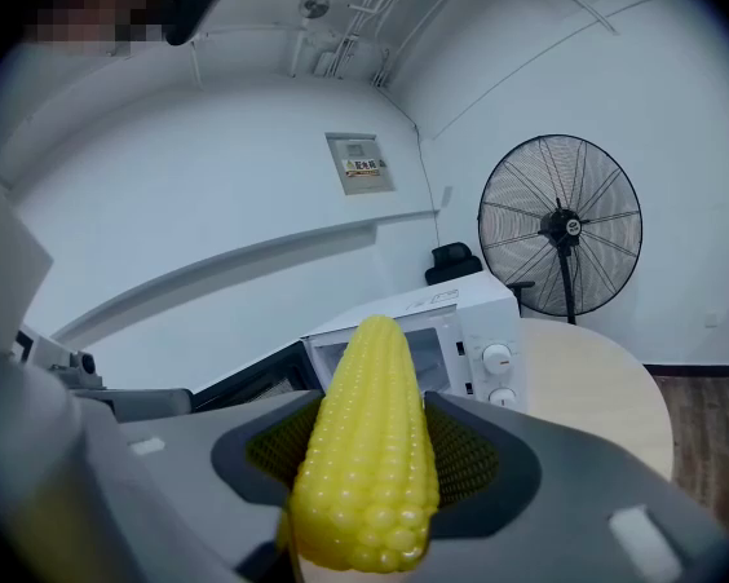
I'd like to know which is nearer the camera: point (412, 149) or the corn at pixel (365, 454).
Answer:
The corn at pixel (365, 454).
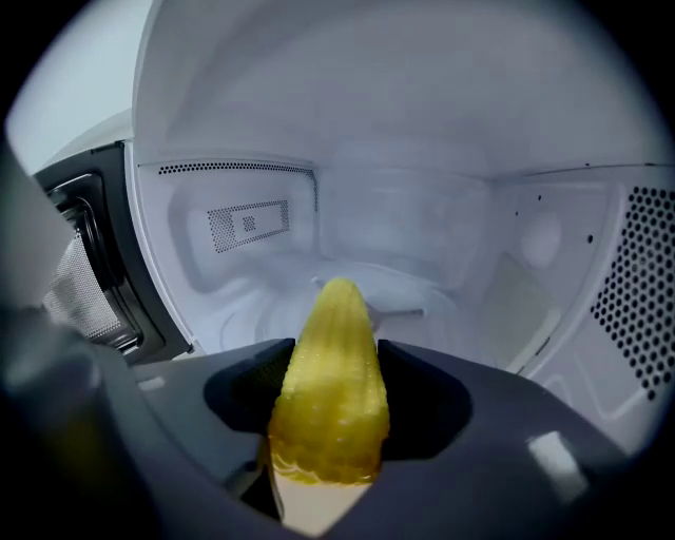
I'd like to know which is nearer the camera: the corn cob at pixel (328, 392) or point (473, 311).
Answer:
The corn cob at pixel (328, 392).
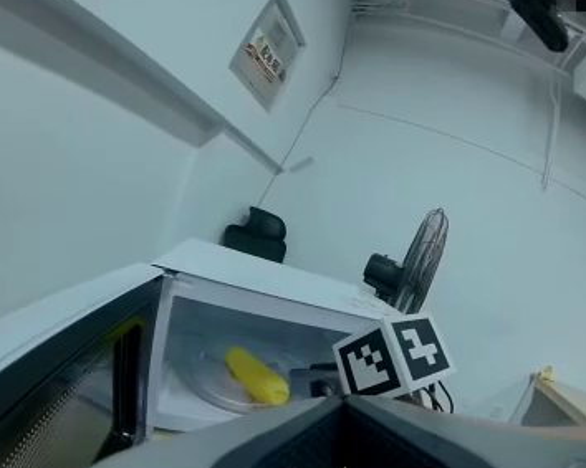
I'd like to know which is nearer the camera: point (446, 101) or point (128, 427).
Answer:
Point (128, 427).
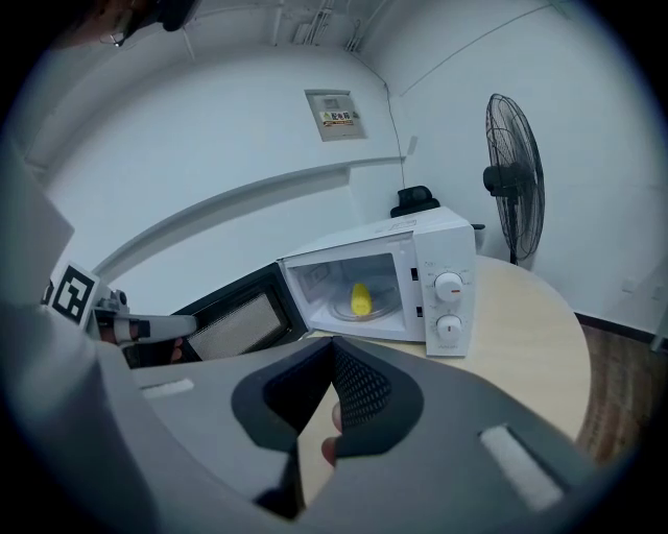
I'd like to know which is nearer the camera: the corn at pixel (359, 300) or point (353, 118).
Answer:
The corn at pixel (359, 300).
